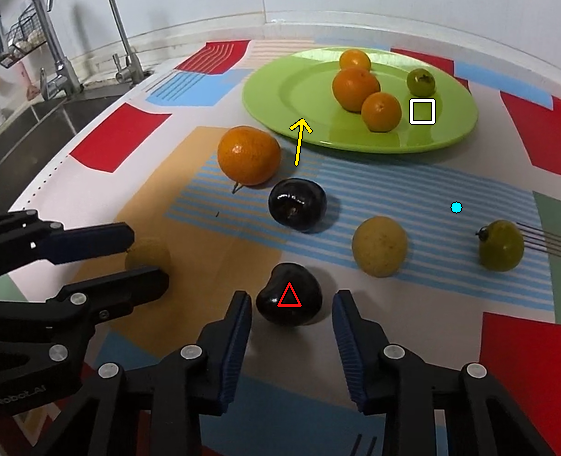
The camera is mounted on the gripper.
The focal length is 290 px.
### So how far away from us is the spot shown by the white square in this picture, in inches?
I'd say 8.4 inches.

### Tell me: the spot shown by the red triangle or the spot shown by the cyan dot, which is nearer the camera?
It's the spot shown by the red triangle.

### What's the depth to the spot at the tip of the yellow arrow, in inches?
8.2 inches.

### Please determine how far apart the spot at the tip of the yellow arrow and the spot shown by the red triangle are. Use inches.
I'd say 5.8 inches.

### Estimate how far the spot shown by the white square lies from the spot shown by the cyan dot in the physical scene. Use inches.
That's roughly 4.3 inches.

